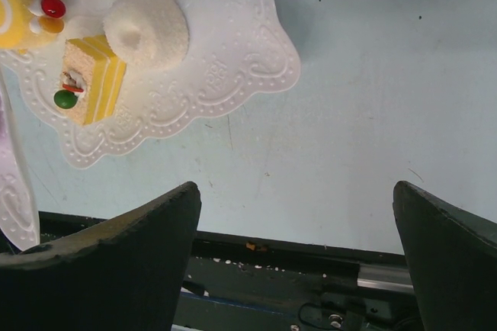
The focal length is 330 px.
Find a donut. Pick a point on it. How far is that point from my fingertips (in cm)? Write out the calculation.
Where the fingertips would meet: pixel (294, 188), depth ≈ 14.9 cm
Donut: pixel (144, 22), depth ≈ 21.6 cm
Ahead = object depth − fingertip depth = 21.6 − 14.9 = 6.7 cm
Right of the fingertips ≈ -10.0 cm
Down from the fingertips ≈ -10.1 cm
Total distance = √(ahead² + right² + down²) = √(6.7² + (-10.0)² + (-10.1)²) = 15.7 cm
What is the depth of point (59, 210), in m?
0.38
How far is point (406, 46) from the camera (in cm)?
21.0
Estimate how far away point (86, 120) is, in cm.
26.2
